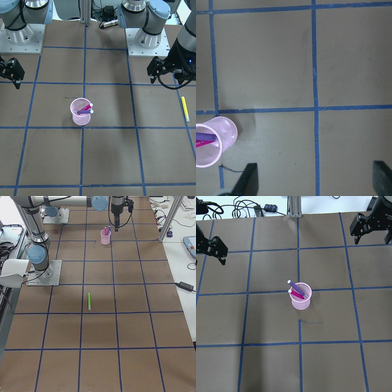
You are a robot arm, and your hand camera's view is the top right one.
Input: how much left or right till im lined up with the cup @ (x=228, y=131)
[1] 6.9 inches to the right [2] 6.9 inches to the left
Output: 2
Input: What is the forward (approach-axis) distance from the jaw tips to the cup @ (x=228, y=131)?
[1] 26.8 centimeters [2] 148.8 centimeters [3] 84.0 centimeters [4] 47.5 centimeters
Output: 1
